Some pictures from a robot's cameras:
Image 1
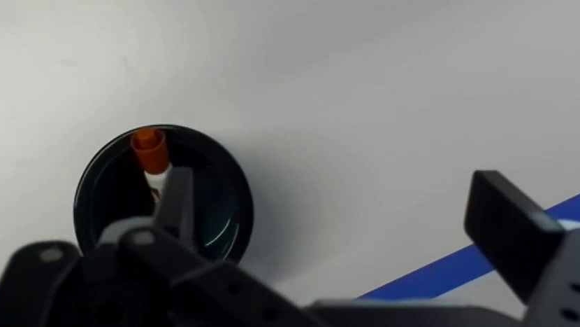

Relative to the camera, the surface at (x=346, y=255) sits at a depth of 393 mm.
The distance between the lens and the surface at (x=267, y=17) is 380 mm.
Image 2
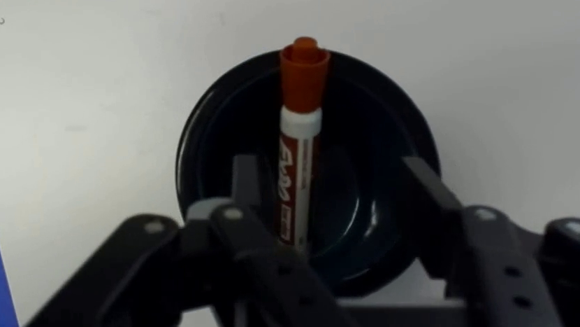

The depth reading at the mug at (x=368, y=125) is 229 mm.
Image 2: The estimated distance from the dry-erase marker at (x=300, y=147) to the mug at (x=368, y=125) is 35 mm.
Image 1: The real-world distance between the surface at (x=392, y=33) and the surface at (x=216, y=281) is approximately 329 mm.
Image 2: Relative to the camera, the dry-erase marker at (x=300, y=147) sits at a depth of 215 mm.
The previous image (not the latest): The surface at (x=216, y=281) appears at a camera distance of 94 mm.
